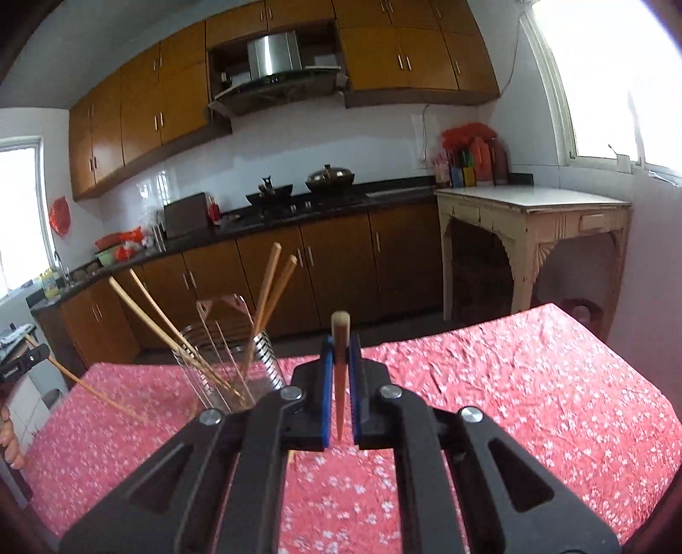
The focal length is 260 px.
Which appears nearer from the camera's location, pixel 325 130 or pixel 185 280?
pixel 185 280

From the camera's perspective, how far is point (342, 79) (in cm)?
132.6

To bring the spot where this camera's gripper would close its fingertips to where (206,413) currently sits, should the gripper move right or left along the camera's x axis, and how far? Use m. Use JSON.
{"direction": "left", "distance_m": 0.043}

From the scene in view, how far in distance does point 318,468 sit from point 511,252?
2.692 feet

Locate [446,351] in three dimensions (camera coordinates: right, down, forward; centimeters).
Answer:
(18.7, 12.8, 41.9)

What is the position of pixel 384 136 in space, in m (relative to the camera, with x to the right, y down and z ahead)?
(0.331, -1.057, 1.737)

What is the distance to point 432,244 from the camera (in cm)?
146.4

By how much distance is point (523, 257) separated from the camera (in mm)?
665

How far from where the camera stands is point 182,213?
177.7cm

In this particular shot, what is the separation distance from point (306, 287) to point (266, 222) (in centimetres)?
44.1

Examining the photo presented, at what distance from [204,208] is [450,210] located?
1.72m

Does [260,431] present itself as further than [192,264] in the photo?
No

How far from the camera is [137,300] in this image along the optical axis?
58.36 inches

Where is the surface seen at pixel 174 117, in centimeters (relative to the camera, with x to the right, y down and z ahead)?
(-110.7, -107.9, 125.0)

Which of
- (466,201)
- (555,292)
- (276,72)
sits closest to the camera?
(466,201)

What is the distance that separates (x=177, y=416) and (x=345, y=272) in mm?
1232

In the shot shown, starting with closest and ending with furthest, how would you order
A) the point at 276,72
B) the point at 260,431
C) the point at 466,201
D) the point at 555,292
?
the point at 260,431, the point at 466,201, the point at 276,72, the point at 555,292

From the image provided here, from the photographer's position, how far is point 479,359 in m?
0.38

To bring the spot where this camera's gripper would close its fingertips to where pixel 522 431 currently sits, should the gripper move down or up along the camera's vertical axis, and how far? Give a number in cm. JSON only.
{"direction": "down", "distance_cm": 15.6}

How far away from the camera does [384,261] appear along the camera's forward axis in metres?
1.49

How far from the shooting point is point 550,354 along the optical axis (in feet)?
1.08

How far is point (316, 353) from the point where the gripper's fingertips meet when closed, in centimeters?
141.0

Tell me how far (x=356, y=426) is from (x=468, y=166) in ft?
6.63

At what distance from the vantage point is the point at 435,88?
4.240 ft

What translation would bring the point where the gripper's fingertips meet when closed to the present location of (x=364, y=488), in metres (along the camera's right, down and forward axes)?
(0.026, 0.193, 0.088)

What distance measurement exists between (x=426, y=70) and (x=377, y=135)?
0.64 metres

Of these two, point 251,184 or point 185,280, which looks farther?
point 251,184
